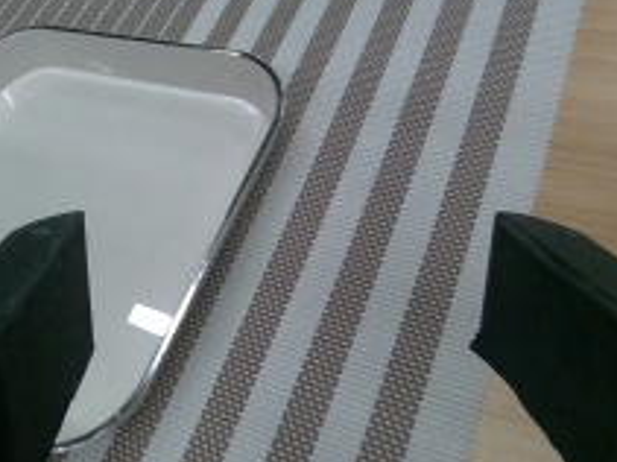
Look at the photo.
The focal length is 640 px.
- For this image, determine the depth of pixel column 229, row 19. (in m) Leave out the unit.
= 0.268
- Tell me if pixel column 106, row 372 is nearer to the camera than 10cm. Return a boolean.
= false
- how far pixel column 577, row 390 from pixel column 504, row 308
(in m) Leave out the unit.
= 0.017
